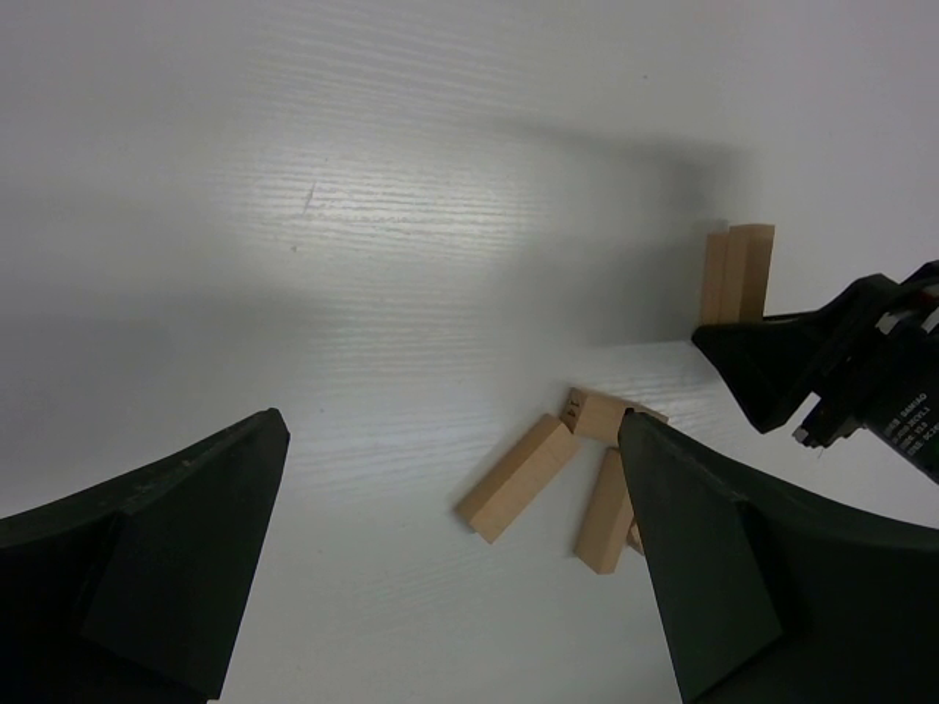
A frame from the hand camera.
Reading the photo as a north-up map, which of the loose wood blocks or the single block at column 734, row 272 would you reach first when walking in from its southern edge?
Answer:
the loose wood blocks
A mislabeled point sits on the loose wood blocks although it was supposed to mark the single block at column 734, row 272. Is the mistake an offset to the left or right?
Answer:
left
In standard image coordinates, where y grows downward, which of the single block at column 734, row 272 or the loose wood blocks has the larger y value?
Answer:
the loose wood blocks
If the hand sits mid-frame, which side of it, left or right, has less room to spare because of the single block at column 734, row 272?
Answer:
right
